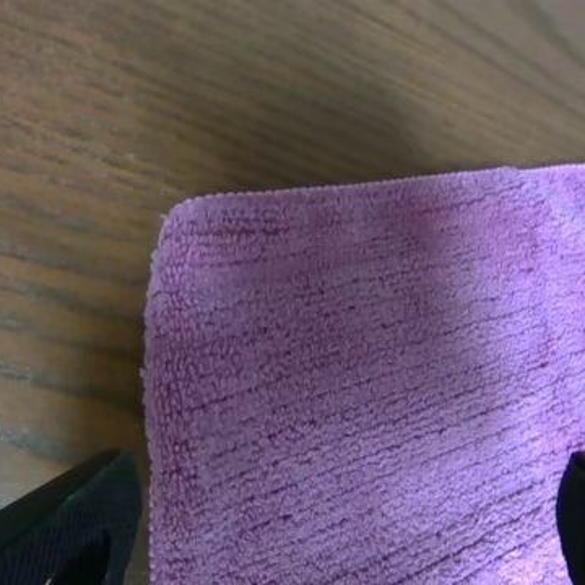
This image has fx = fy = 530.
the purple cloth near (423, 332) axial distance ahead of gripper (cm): 8.3
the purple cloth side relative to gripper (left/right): right
